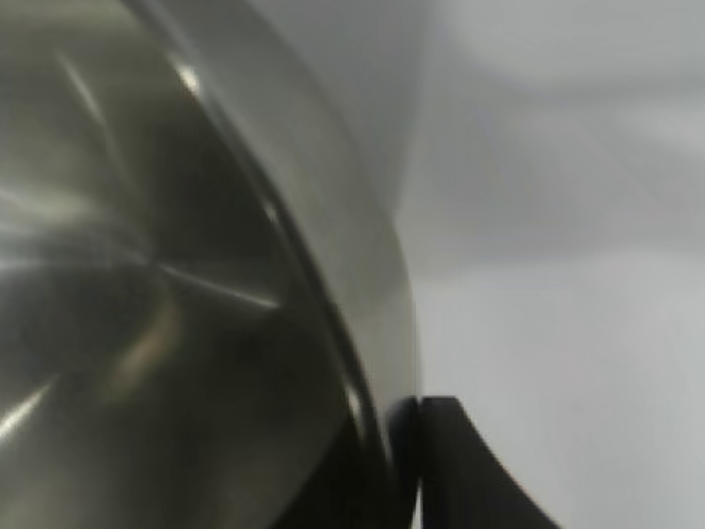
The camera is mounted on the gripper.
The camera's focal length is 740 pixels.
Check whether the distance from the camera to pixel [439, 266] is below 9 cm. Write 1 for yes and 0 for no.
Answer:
0
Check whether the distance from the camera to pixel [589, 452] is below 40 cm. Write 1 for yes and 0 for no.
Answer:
1
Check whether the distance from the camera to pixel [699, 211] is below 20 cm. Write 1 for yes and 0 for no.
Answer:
1
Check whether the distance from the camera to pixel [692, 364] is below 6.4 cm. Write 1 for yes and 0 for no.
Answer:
0
